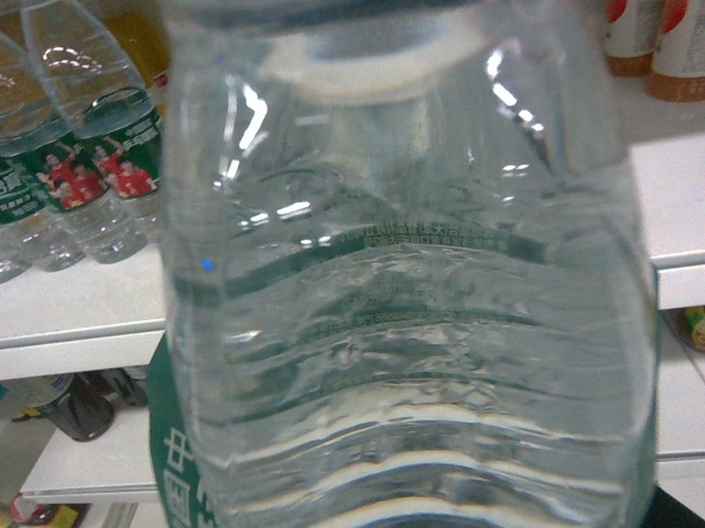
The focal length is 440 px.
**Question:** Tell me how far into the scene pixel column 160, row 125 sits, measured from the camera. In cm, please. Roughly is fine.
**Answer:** 33

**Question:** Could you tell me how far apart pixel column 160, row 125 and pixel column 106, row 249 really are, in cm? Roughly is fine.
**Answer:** 14

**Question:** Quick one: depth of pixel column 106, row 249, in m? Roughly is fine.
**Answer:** 0.40

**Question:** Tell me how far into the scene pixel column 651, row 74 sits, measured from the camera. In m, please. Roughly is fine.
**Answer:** 0.42

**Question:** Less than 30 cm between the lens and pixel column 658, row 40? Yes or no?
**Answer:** No

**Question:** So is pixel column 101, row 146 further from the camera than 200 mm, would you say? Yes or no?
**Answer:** Yes

